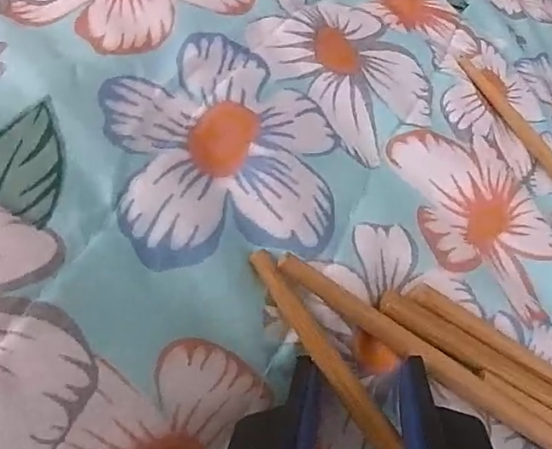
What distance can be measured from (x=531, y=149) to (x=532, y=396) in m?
0.103

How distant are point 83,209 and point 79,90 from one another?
0.105ft

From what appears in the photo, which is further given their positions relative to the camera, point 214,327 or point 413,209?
point 413,209

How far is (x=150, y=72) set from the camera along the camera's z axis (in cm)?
12.9

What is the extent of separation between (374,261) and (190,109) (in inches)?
2.38

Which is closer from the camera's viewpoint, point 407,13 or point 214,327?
point 214,327

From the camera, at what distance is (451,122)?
0.565 ft

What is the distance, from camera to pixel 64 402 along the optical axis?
0.087m

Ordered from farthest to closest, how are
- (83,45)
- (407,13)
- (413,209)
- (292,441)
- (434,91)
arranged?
(407,13) → (434,91) → (413,209) → (83,45) → (292,441)

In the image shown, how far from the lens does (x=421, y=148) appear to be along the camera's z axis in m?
0.160

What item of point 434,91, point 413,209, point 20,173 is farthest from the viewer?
point 434,91

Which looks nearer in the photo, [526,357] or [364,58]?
[526,357]

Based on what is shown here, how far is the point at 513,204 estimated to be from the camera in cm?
17.0

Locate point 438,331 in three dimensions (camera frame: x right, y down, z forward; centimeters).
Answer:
(4.1, 2.7, 12.8)

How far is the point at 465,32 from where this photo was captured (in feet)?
0.687

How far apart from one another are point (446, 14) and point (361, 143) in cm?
10.8

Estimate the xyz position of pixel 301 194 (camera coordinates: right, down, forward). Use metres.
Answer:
(0.006, -0.008, 0.132)

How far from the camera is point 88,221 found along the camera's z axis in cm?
10.6

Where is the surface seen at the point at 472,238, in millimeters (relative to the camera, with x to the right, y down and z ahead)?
(60, 4, 153)

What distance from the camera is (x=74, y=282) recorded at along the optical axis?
0.324ft

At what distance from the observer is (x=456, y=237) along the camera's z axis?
150mm

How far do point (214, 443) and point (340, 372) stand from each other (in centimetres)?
3.2

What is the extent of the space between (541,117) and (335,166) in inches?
4.60
